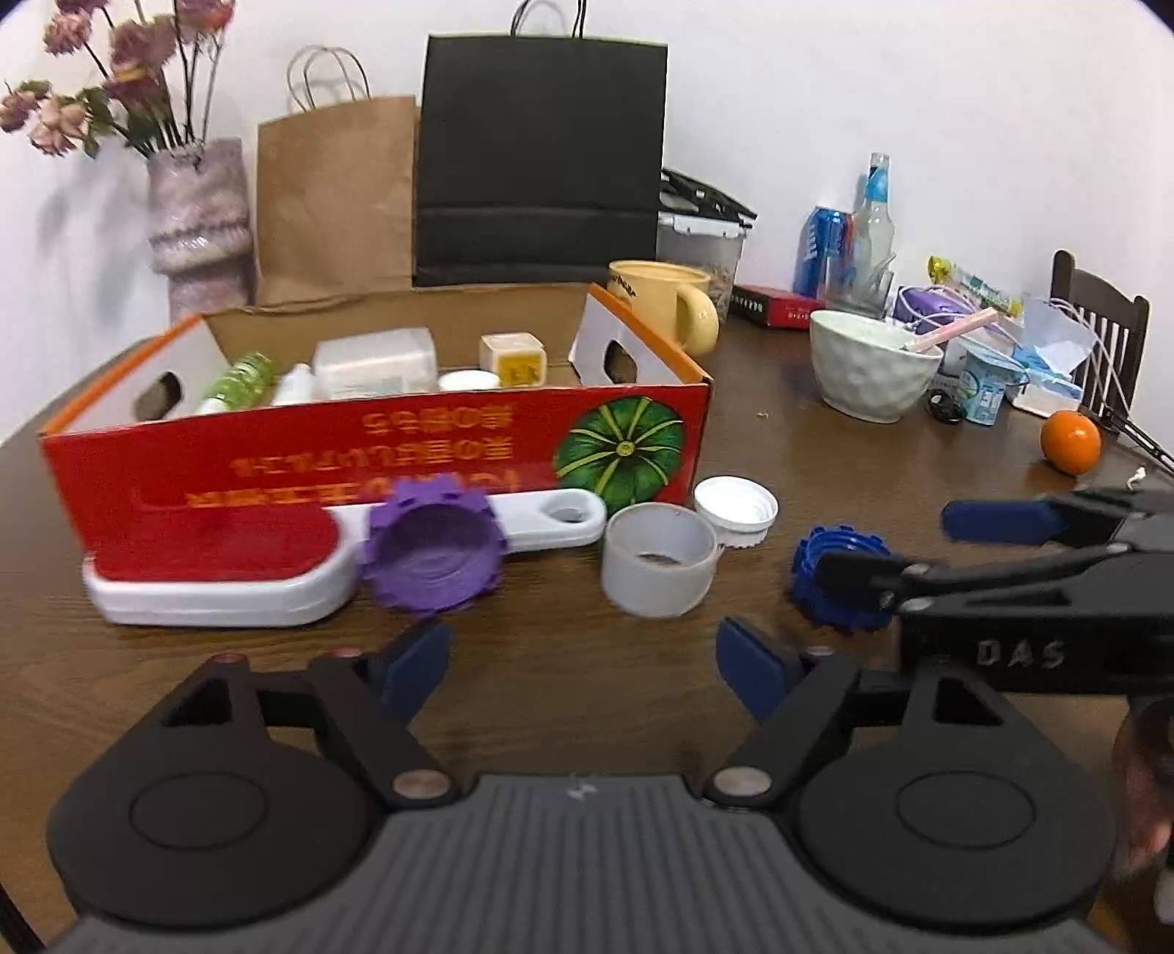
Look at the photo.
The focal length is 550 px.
Width of the purple cap please. Tell me briefly.
Answer:
My estimate is 5.1cm.
Determine the distance from the purple cap at (x=434, y=548) to the red cardboard box at (x=613, y=425). Tell me briefly.
Answer:
approx 9.2cm
Which of the yellow-white cube and the purple cap is the camera farther from? Tell me briefly.
Answer:
The yellow-white cube is farther.
What distance separates the red cardboard box at (x=613, y=425) from the camera? Tell me briefly.
Answer:
The red cardboard box at (x=613, y=425) sits about 23.3cm away.
